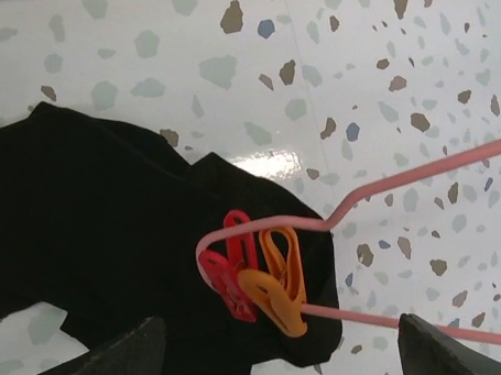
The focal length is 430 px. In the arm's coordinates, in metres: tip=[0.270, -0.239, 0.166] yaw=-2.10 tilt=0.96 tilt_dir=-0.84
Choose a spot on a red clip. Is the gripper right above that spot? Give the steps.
Red clip: pixel (222, 269)
Where the gripper would land: (199, 300)
Error right in the picture: about -0.011 m, after correcting for the viewing angle (in raw pixels, the point is right of the landing spot)
Error up in the picture: about 0.018 m
Picture right, in the arm's axes = (cos(yaw), sin(yaw)) = (cos(-2.10), sin(-2.10)) = (-0.505, -0.863)
Picture up, in the arm's axes = (-sin(yaw), cos(yaw)) = (0.863, -0.505)
Move = error right * picture right + error up * picture up = -0.011 * (-0.505, -0.863) + 0.018 * (0.863, -0.505) = (0.021, 0.000) m
New position = tip + move = (0.270, -0.239) + (0.021, 0.000) = (0.291, -0.239) m
Distance to move = sqrt(0.021^2 + 0.000^2) = 0.021 m
Lined up (within 0.02 m)? 0.021 >= 0.02, so no
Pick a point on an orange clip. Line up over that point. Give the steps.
Orange clip: pixel (275, 289)
Where the gripper would land: (199, 300)
Error right in the picture: about 0.006 m
Error up in the picture: about 0.011 m
Picture right, in the arm's axes = (cos(yaw), sin(yaw)) = (cos(-2.10), sin(-2.10)) = (-0.505, -0.863)
Picture up, in the arm's axes = (-sin(yaw), cos(yaw)) = (0.863, -0.505)
Move = error right * picture right + error up * picture up = 0.006 * (-0.505, -0.863) + 0.011 * (0.863, -0.505) = (0.006, -0.011) m
New position = tip + move = (0.270, -0.239) + (0.006, -0.011) = (0.276, -0.250) m
Distance to move = sqrt(0.006^2 + (-0.011)^2) = 0.013 m
Lined up before the move (within 0.02 m)? 0.013 < 0.02, so yes
